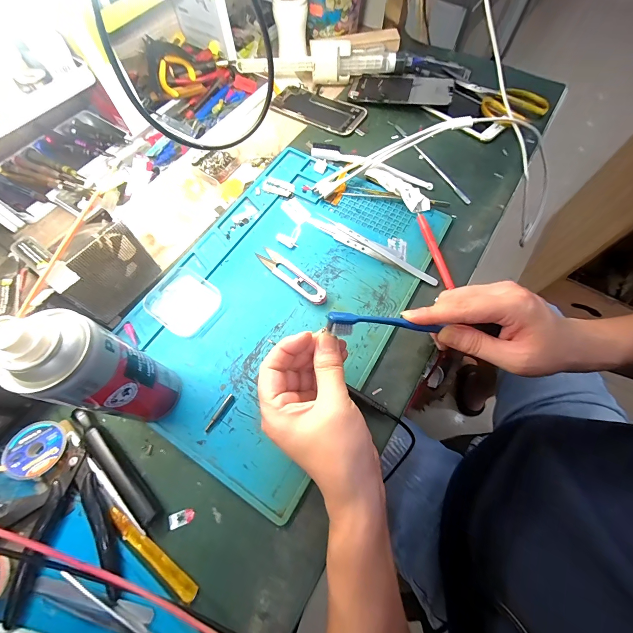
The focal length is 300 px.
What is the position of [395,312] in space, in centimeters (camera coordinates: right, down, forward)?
(8.5, -0.5, 32.3)

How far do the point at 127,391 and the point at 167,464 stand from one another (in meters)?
0.093

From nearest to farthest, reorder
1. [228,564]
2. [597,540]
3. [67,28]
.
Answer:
[597,540]
[228,564]
[67,28]

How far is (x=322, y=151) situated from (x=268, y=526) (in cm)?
43.3

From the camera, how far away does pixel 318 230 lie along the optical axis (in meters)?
0.367

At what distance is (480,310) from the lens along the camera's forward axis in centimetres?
23.4

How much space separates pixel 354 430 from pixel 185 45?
25.91 inches

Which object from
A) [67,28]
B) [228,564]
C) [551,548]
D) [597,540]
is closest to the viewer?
[597,540]

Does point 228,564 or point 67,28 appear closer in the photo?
point 228,564

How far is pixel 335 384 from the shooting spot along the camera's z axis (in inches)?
8.60

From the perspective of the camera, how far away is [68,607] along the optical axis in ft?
0.733

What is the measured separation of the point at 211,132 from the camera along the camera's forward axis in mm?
441

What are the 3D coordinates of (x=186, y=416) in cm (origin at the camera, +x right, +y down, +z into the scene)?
(-12.2, 9.4, 28.1)

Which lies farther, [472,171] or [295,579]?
[472,171]

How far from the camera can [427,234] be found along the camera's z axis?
1.157 feet

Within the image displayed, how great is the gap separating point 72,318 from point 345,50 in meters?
0.517

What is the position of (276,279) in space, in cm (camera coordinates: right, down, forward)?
(-4.5, -4.2, 33.9)

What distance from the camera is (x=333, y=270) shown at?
0.346 metres

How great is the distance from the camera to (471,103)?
45.3 cm

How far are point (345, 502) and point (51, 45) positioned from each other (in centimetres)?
54.3

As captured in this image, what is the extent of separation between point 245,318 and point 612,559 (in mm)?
319

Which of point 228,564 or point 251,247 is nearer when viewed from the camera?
point 228,564

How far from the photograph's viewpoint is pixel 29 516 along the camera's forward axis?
0.784 ft
